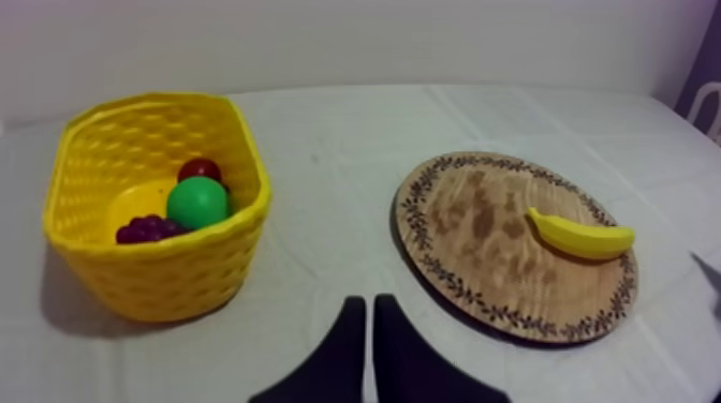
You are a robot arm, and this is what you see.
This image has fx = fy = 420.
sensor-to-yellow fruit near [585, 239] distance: 37 cm.
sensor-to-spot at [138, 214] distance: 38 cm.
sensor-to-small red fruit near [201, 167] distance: 40 cm.
